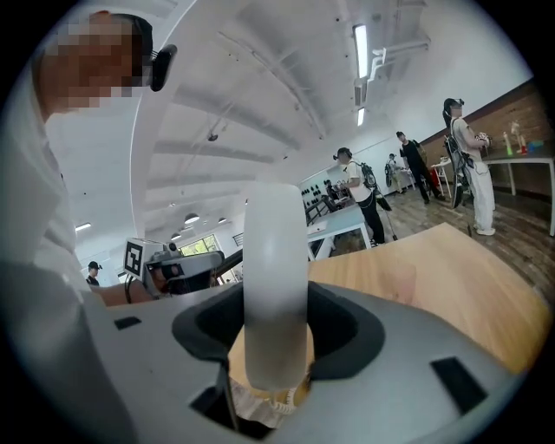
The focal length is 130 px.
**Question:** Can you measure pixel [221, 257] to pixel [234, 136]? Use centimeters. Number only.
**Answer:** 410.3

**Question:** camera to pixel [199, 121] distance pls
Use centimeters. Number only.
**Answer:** 218.6

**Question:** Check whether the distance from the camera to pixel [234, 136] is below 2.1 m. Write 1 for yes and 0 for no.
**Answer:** 0

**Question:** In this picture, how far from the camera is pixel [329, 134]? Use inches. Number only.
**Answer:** 190.0

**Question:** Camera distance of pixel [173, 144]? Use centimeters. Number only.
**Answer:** 237.7

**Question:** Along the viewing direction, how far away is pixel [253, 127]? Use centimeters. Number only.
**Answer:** 302.7

